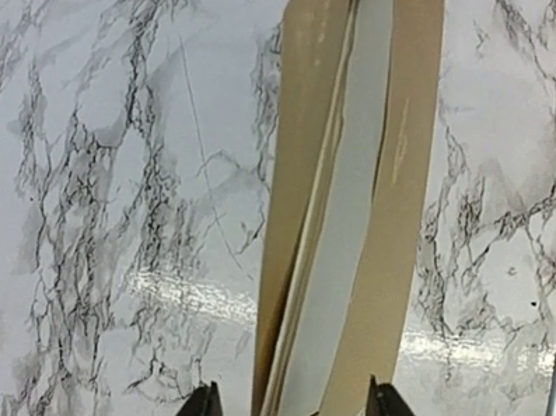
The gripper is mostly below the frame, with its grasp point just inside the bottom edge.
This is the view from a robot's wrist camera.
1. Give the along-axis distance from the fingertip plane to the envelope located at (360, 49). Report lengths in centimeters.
~5.8 centimeters
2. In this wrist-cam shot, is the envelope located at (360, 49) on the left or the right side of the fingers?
right
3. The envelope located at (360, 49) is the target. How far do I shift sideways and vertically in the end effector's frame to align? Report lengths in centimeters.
right: 1.7 centimeters, up: 6.3 centimeters
